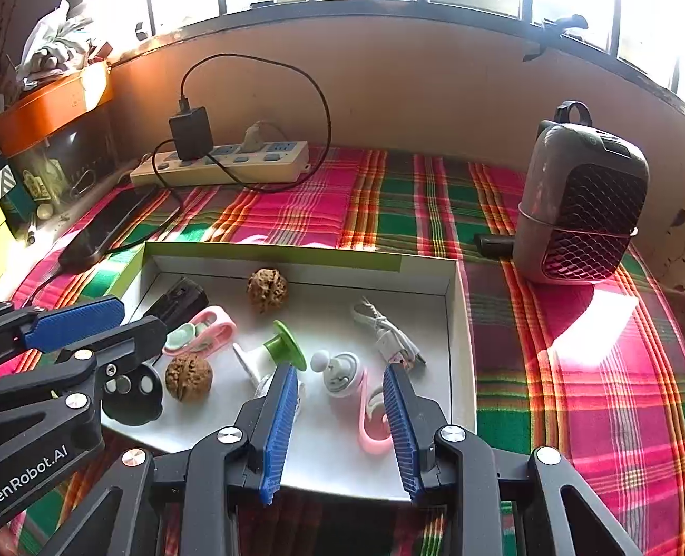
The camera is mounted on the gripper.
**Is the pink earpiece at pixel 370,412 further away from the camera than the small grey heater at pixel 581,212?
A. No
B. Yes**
A

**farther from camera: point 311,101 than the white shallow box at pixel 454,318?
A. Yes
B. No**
A

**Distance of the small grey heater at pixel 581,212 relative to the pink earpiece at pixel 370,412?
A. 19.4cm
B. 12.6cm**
A

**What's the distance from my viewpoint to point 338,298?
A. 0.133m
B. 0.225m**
B

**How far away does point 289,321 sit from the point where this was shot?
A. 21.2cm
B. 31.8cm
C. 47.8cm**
A

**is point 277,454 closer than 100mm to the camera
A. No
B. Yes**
B

